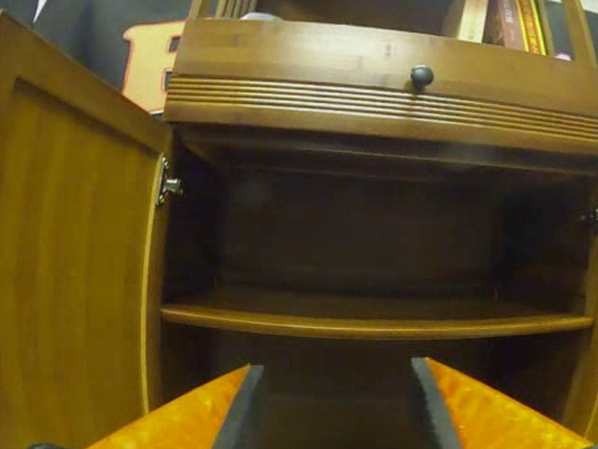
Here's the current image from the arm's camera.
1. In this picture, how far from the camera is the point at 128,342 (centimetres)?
Roughly 37.5 centimetres.
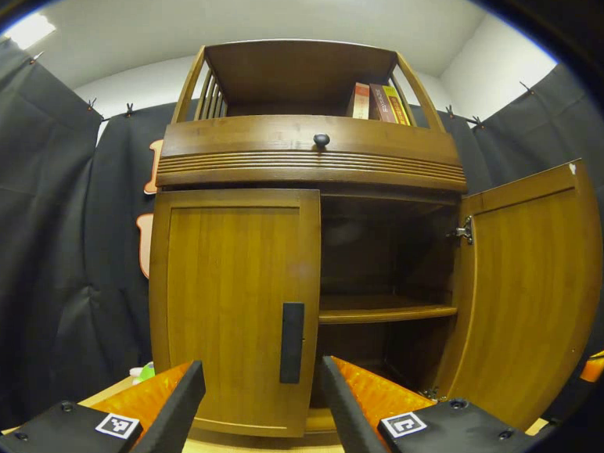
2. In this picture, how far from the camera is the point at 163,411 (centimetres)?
Roughly 6.6 centimetres.
